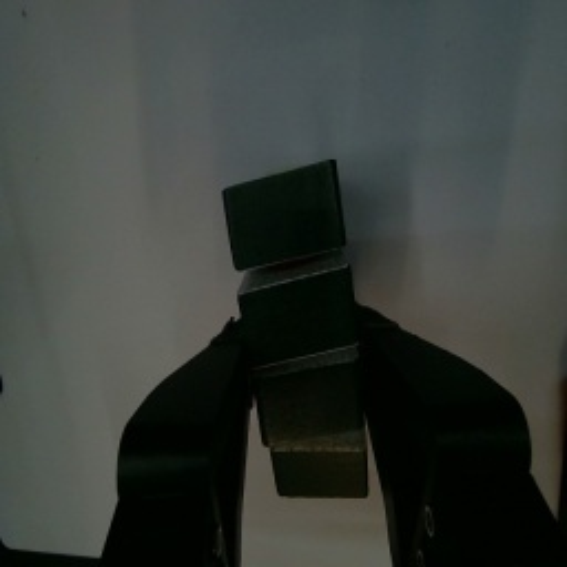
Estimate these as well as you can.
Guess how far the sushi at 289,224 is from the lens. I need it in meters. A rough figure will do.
Depth: 0.10m.
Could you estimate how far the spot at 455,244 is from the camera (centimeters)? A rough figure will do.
14cm.
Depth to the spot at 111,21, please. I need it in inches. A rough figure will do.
6in, roughly.
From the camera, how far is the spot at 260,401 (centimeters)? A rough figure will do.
The camera is 11cm from the spot at 260,401.
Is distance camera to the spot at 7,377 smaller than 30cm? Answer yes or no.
Yes.
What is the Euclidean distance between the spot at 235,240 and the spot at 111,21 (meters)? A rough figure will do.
About 0.11m.
